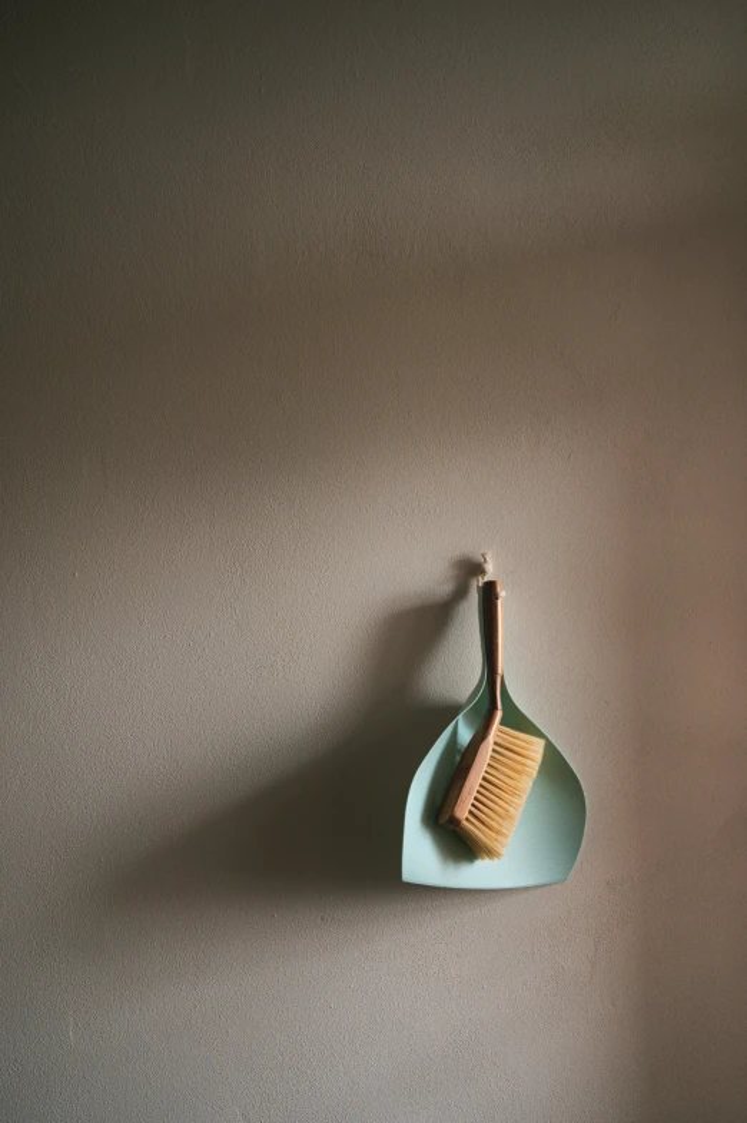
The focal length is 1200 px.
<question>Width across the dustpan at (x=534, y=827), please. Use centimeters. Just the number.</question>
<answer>19.6</answer>
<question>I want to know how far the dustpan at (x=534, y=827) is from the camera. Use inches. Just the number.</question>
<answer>52.0</answer>
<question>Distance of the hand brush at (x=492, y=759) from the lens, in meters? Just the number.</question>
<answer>1.297</answer>
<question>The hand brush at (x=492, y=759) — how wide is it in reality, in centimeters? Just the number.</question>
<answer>8.6</answer>
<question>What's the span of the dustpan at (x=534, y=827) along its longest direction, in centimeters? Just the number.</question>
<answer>32.3</answer>
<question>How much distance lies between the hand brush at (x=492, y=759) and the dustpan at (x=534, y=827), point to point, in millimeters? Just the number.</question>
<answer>95</answer>
